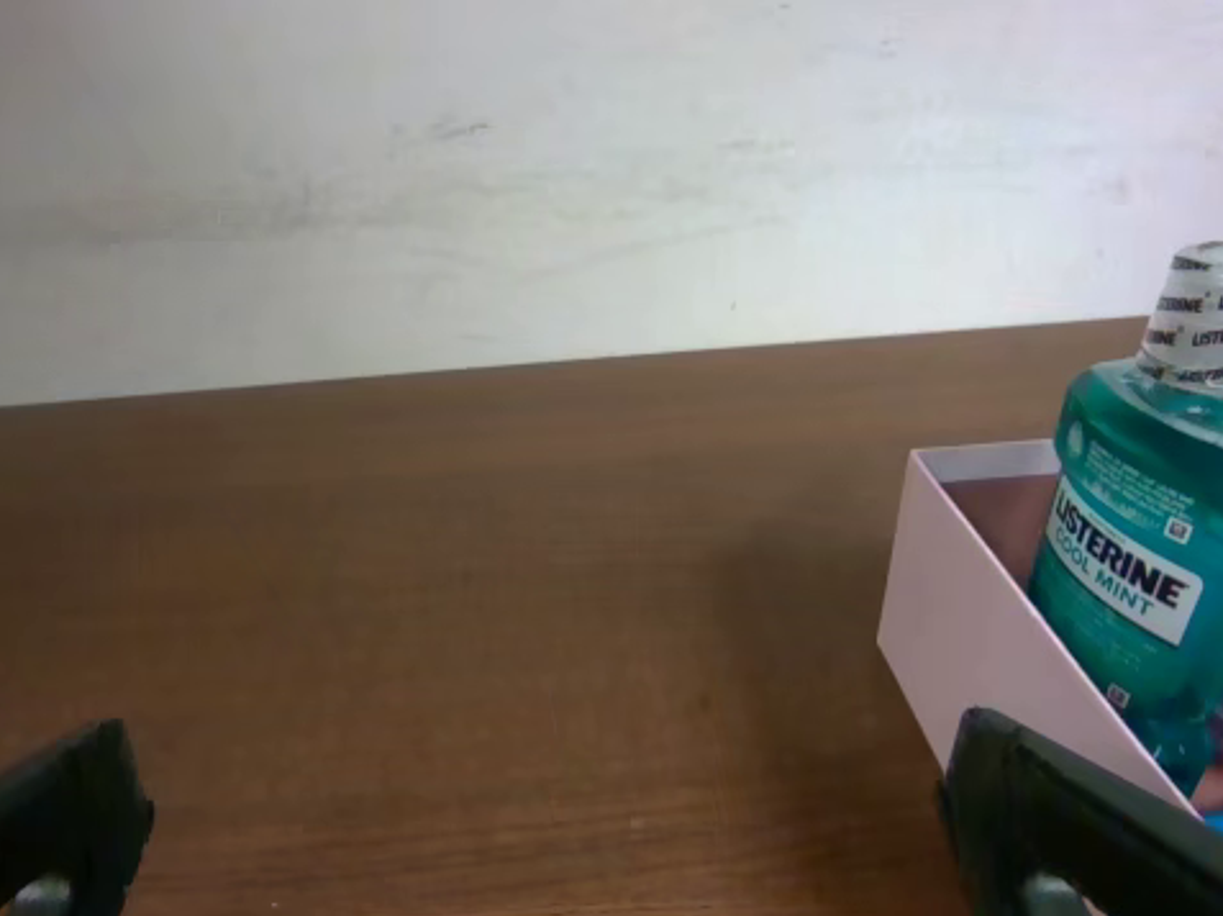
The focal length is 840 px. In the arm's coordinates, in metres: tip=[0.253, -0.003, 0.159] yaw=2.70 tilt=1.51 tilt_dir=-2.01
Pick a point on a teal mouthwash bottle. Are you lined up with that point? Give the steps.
Teal mouthwash bottle: at (1196, 491)
Spot straight below the gripper: below the image
Error right in the image ≈ 0.167 m
Error up in the image ≈ 0.119 m
Image right, in the arm's axes = (cos(yaw), sin(yaw)) = (cos(2.70), sin(2.70)) = (-0.904, 0.427)
Image up, in the arm's axes = (-sin(yaw), cos(yaw)) = (-0.427, -0.904)
Move = error right × image right + error up × image up = 0.167 × (-0.904, 0.427) + 0.119 × (-0.427, -0.904) = (-0.202, -0.036) m
Target = tip + move = (0.253, -0.003) + (-0.202, -0.036) = (0.051, -0.039) m
Distance to move = √((-0.202)² + (-0.036)²) = 0.205 m
Lined up (within 0.02 m)? 0.205 ≥ 0.02, so no
